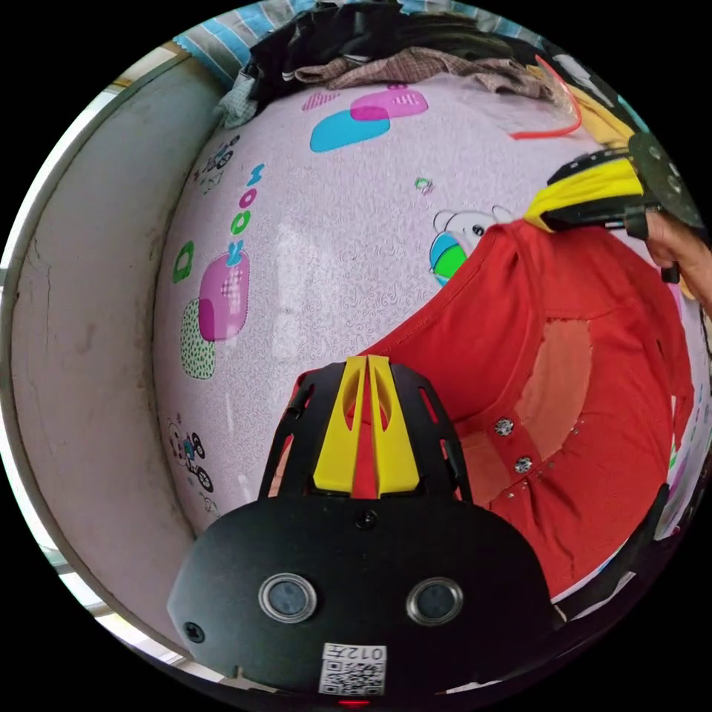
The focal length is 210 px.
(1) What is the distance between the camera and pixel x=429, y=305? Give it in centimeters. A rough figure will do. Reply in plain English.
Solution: Pixel x=429, y=305 sits 16 centimeters from the camera.
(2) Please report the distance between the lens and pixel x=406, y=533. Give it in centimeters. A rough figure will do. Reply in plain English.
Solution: Seen from the camera, pixel x=406, y=533 lies at a depth of 4 centimeters.
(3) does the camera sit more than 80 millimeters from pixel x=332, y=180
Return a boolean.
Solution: True
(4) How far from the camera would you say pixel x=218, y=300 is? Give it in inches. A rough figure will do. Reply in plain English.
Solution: The camera is separated from pixel x=218, y=300 by 9 inches.
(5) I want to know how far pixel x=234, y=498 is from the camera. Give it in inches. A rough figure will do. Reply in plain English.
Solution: From the lens, pixel x=234, y=498 is about 10 inches away.
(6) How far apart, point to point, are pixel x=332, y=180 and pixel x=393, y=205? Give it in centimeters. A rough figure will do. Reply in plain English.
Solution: Pixel x=393, y=205 lies at a distance from pixel x=332, y=180 of about 8 centimeters.
